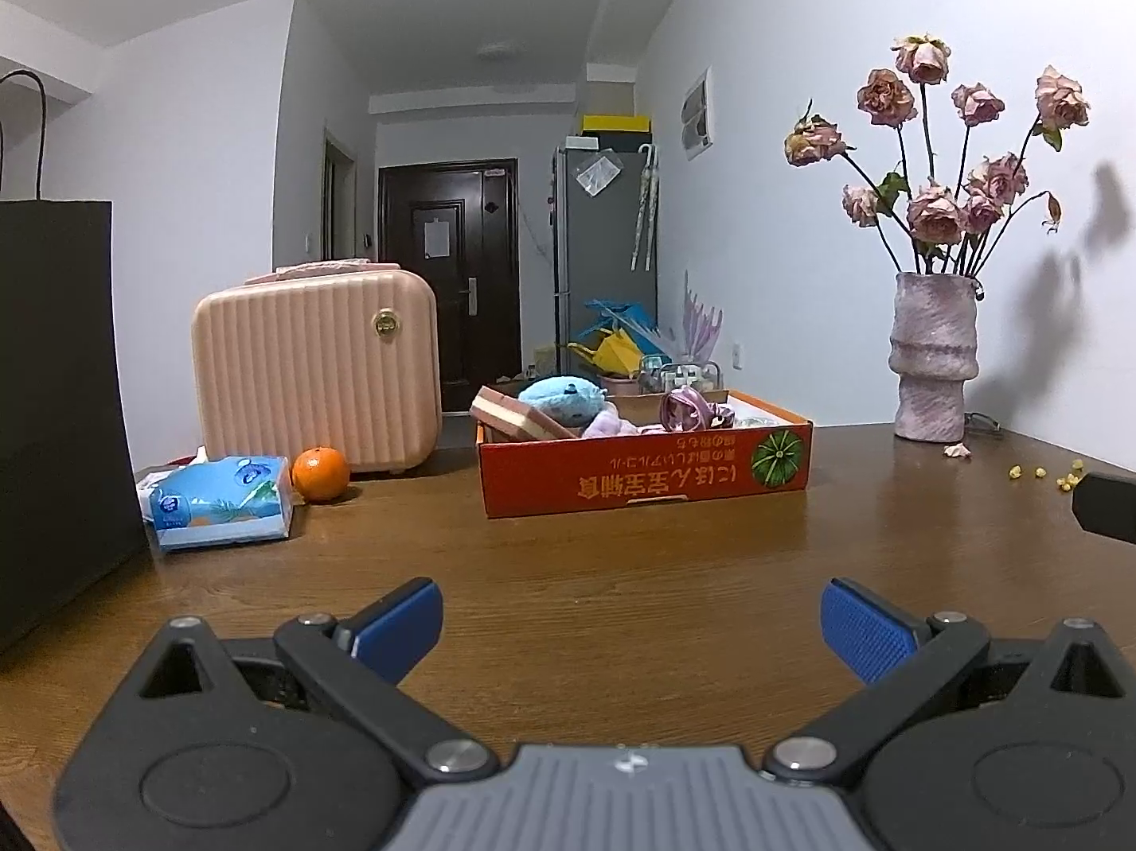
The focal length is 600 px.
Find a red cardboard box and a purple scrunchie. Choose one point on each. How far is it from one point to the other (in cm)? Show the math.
Red cardboard box: at (555, 476), depth ≈ 54.0 cm
Purple scrunchie: at (683, 412), depth ≈ 56.6 cm
Offset in the image plane ≈ 13.3 cm
Depth offset = 56.6 - 54.0 = 2.6 cm
Straight-line distance = √(offset in the image plane² + depth offset²) = √(13.3² + 2.6²) = 13.6 cm
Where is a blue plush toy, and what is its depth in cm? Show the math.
Pixel: (572, 402)
Edge pixels: (538, 381), (596, 414)
Size in pixels = √((596 - 538)² + (414 - 381)²) = 67 px
Real size ≈ 6.8 cm
Distance from the camera = focal length × real size / size in pixels = 600 × 6.8 / 67 = 60.9 cm
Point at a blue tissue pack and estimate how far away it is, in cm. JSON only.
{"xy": [232, 499], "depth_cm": 44.2}
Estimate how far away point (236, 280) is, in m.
2.370
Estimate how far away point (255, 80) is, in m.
2.137
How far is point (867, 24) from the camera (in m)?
1.078
